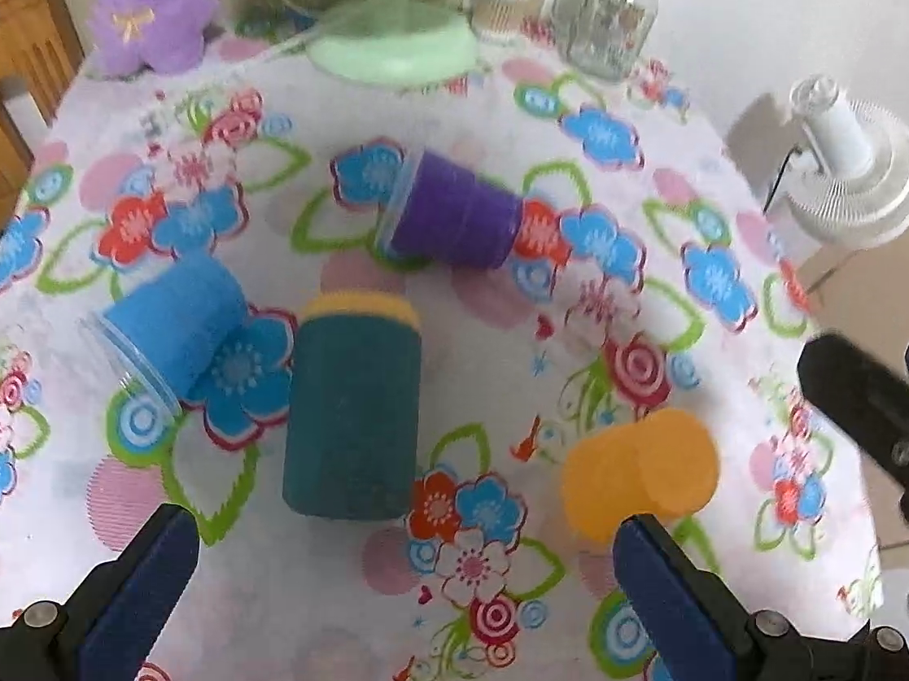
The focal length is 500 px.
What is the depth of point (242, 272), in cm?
32.0
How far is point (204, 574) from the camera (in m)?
0.244
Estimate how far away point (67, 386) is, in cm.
27.6
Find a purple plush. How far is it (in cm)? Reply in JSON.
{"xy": [155, 6], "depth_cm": 33.5}
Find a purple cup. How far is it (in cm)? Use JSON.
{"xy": [445, 215], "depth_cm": 28.5}
